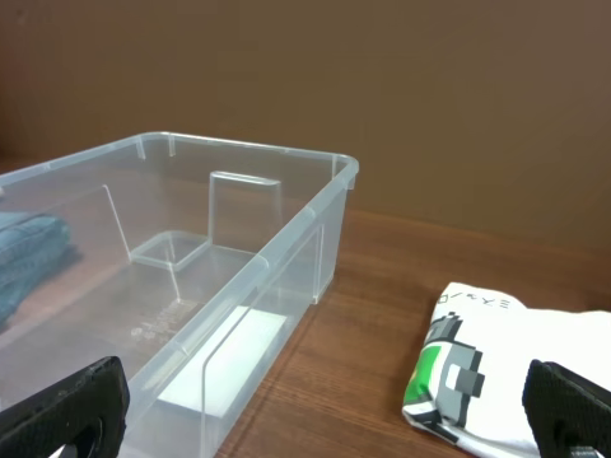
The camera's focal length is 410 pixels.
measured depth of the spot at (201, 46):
64.7 cm
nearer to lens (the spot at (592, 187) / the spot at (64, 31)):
The spot at (592, 187)
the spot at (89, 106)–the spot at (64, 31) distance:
12.7 cm
